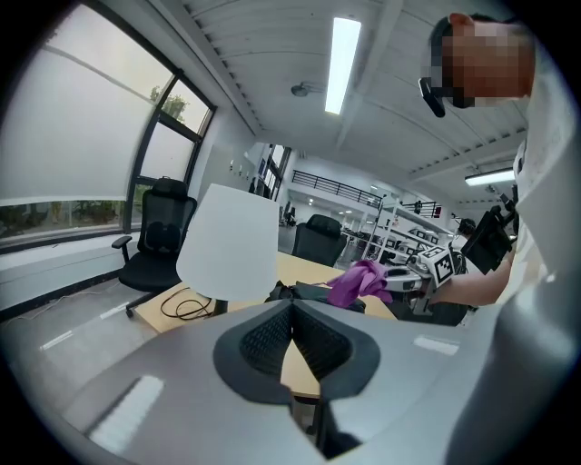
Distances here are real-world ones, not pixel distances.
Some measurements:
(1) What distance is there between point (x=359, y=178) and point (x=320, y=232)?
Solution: Around 3.87m, point to point.
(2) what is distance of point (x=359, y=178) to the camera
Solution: The depth is 4.13m.
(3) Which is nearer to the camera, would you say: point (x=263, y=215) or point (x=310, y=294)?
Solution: The nearer one is point (x=263, y=215).
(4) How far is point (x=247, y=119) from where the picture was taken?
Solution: The camera is 2.26m from point (x=247, y=119).
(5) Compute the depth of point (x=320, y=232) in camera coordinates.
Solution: Somewhere near 1.34m.
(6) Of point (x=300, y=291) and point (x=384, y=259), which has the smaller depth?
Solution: Point (x=300, y=291) is closer.
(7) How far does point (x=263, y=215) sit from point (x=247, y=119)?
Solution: 3.13m
